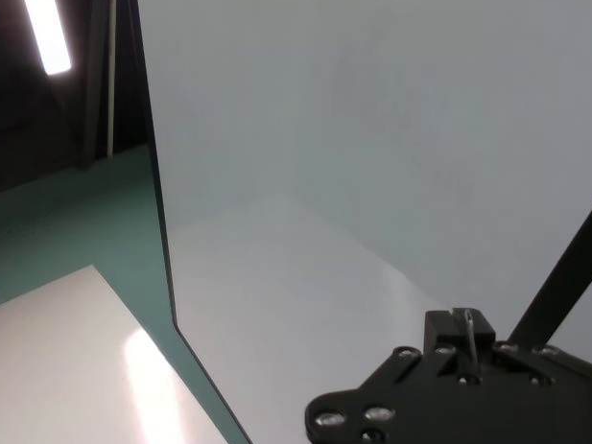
How far does the camera sit from the spot at pixel (445, 20)?
0.249 m
Find the real distance, not the image one, between the spot at pixel (553, 41) and the spot at pixel (445, 20).
0.049 m
Which is closest to the camera between the spot at pixel (179, 240) and the spot at pixel (121, 313)?
The spot at pixel (179, 240)
How much greater is the camera distance to the spot at pixel (35, 25) than to the spot at pixel (455, 45)?
1.308 m
How big is the depth gap between the spot at pixel (22, 268) and the spot at pixel (553, 41)?
1.433 m
